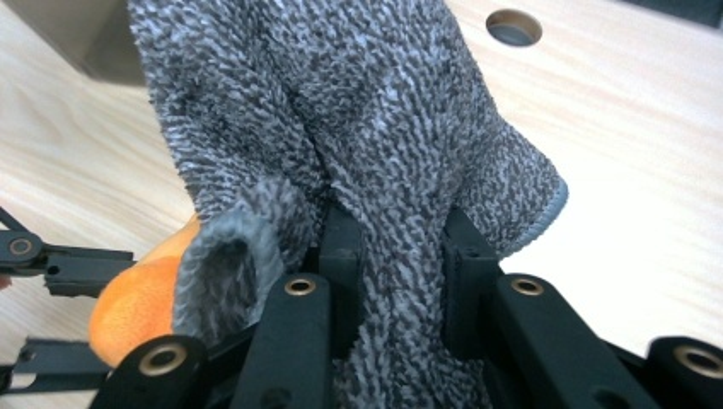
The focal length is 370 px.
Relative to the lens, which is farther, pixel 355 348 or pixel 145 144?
pixel 145 144

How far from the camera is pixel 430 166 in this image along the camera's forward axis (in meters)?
0.086

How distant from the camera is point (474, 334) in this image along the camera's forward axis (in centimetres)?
8.0

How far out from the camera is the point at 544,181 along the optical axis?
4.91 inches

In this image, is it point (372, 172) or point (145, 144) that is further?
point (145, 144)

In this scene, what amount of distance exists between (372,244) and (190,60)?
56 mm

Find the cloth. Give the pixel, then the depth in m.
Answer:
(341, 103), 0.086 m

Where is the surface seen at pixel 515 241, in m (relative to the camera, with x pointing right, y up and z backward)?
(0.050, -0.012, -0.120)

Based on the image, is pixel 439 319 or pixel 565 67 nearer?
pixel 439 319

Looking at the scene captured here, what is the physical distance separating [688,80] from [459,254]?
0.356 meters

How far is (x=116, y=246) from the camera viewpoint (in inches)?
9.04

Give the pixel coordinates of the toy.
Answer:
[140,307]

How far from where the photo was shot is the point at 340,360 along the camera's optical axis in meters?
0.078

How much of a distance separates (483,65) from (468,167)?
24.1 centimetres

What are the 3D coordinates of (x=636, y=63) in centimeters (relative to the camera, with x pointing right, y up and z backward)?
(23.5, 11.9, -31.3)

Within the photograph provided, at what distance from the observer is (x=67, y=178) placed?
250mm

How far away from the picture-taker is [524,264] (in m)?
0.230

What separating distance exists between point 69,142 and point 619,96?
1.379ft

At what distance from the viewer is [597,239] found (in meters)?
0.239
